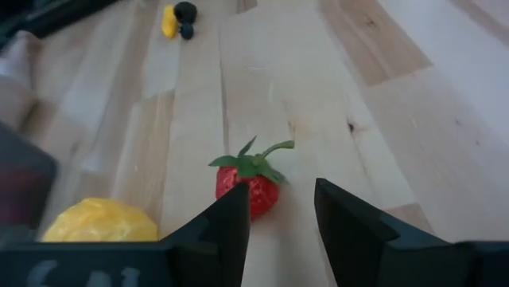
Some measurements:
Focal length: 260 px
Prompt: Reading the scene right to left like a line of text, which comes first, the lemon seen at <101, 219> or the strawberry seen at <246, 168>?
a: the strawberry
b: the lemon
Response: a

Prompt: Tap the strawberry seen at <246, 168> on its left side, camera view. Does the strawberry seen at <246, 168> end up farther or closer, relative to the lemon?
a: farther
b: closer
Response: a

